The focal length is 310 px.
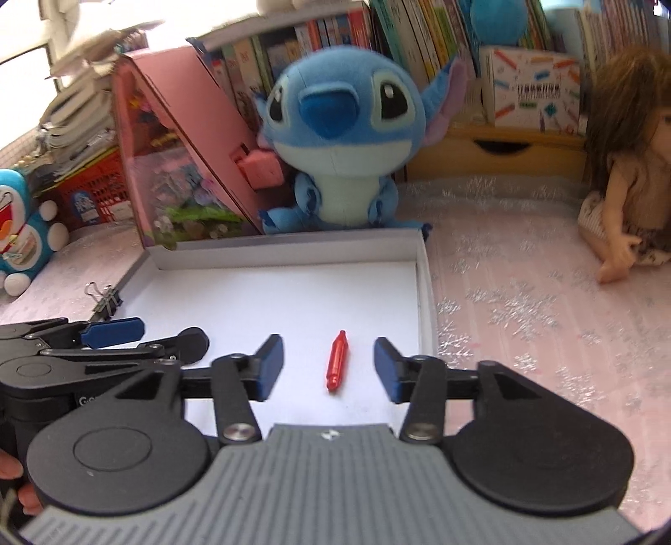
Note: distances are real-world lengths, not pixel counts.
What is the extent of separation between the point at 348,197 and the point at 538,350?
0.201m

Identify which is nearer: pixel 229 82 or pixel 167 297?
pixel 167 297

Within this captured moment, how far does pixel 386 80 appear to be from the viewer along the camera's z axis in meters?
0.217

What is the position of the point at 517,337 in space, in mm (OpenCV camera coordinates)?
(135, 51, 195)

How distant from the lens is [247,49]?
0.315m

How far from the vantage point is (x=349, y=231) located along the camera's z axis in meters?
0.268

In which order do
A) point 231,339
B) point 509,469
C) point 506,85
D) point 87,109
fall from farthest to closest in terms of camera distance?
point 87,109 > point 506,85 > point 231,339 > point 509,469

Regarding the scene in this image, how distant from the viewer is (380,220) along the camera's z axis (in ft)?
0.909

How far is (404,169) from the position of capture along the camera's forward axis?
13.58 inches

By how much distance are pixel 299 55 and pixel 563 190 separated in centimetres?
36.2

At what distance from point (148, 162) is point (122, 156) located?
33mm

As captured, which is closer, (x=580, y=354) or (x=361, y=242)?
(x=580, y=354)

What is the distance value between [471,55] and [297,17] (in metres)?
0.217

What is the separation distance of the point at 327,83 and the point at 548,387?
0.885 feet

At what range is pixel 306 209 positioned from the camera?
0.283m

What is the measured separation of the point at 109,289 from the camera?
0.869 ft

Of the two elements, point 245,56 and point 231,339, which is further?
point 245,56

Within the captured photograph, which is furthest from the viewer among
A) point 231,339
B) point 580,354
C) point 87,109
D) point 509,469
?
point 87,109

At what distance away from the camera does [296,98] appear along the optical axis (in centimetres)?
22.4

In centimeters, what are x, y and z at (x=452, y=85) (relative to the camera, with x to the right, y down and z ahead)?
(12.0, -18.0, 25.6)

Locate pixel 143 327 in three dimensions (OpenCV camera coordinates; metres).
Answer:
(-0.135, 0.043, 0.192)

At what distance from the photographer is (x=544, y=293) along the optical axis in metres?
0.219

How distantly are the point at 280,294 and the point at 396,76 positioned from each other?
0.212 metres
